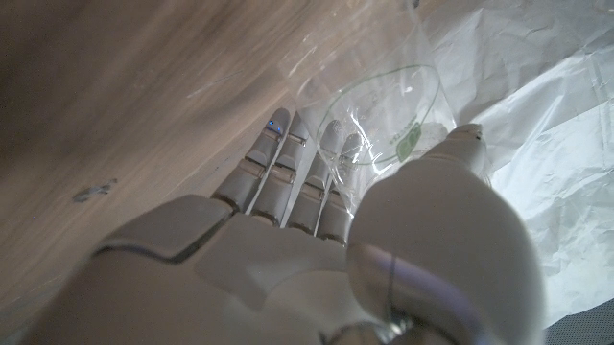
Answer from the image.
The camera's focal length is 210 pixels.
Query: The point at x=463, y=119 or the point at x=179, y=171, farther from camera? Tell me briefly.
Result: Farther: the point at x=463, y=119
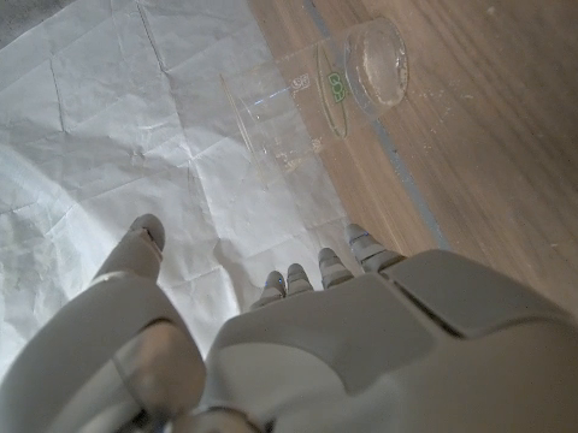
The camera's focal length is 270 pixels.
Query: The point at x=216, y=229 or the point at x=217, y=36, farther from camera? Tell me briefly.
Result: Farther: the point at x=217, y=36
